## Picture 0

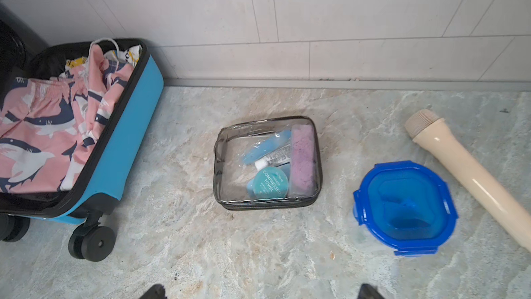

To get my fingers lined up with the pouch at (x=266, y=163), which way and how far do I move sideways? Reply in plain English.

2.4 cm to the right to line up with the pouch at (x=266, y=163).

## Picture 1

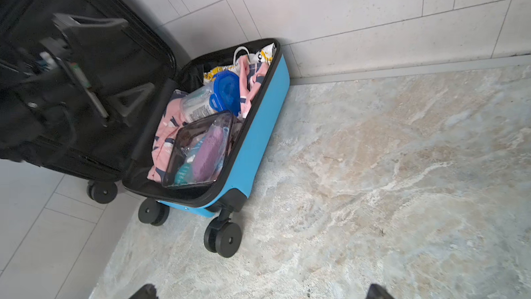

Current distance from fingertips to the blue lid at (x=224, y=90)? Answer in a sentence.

Distance is 41.8 cm.

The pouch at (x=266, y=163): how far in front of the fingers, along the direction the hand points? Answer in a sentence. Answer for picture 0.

That'd be 32.6 cm.

